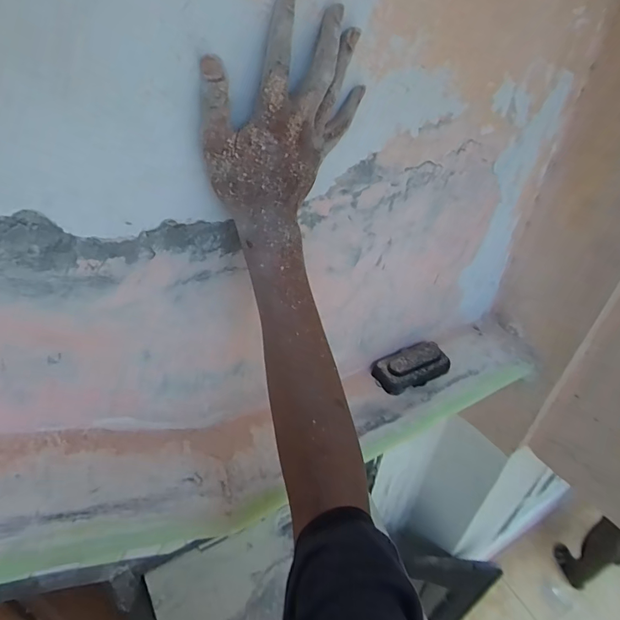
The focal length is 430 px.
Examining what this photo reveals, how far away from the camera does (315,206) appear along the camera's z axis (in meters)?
0.39

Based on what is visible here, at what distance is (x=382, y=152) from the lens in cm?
39.5

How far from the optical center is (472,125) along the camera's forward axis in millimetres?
426

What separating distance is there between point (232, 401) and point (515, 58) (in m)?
0.45

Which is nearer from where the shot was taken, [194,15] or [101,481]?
[194,15]

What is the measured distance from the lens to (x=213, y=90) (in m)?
0.28

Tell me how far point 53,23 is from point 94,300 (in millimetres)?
181

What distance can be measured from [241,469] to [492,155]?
436 millimetres

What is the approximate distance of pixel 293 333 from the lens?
1.095 ft

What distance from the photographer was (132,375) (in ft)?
1.30

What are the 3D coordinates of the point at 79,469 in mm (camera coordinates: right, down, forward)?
(-196, 136, 370)

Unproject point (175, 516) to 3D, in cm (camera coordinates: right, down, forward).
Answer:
(-12.1, 18.6, 39.1)

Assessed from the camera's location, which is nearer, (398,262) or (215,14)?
(215,14)

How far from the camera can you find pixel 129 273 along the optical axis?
337 millimetres

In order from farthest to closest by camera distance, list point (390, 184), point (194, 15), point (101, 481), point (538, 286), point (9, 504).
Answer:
point (538, 286) → point (390, 184) → point (101, 481) → point (9, 504) → point (194, 15)

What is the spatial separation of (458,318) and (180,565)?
0.55 meters

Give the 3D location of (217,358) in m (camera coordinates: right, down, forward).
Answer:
(-0.094, 0.049, 0.439)

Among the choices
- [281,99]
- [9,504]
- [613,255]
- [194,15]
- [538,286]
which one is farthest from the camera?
[538,286]

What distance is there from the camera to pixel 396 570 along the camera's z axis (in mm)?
290

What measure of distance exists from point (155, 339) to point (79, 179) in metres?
0.15

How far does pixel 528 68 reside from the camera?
41.9 cm

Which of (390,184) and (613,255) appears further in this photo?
(613,255)

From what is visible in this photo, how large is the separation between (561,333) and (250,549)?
0.55 m
